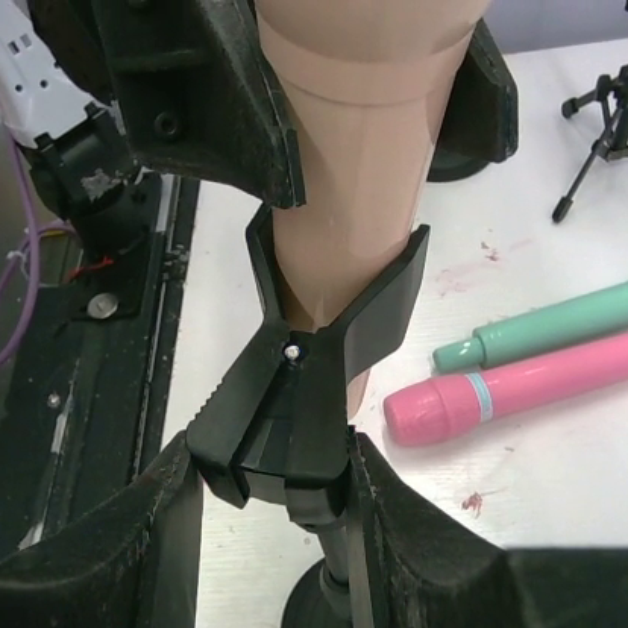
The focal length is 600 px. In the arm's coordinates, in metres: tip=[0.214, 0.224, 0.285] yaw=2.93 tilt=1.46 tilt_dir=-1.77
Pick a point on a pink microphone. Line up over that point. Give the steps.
Pink microphone: pixel (442, 408)
Spot straight below the gripper: (278, 446)
Gap right in the image ≈ 0.070 m
Gap up in the image ≈ 0.138 m
Image right, in the arm's axes = (cos(yaw), sin(yaw)) = (cos(2.93), sin(2.93)) = (-0.978, 0.210)
Image up, in the arm's axes = (-sin(yaw), cos(yaw)) = (-0.210, -0.978)
Move = gap right × image right + gap up × image up = 0.070 × (-0.978, 0.210) + 0.138 × (-0.210, -0.978) = (-0.097, -0.120) m
Goal = tip + move = (0.214, 0.224) + (-0.097, -0.120) = (0.117, 0.104) m
Distance to move = √((-0.097)² + (-0.120)²) = 0.154 m
Lined up already (within 0.02 m)? 0.154 ≥ 0.02, so no
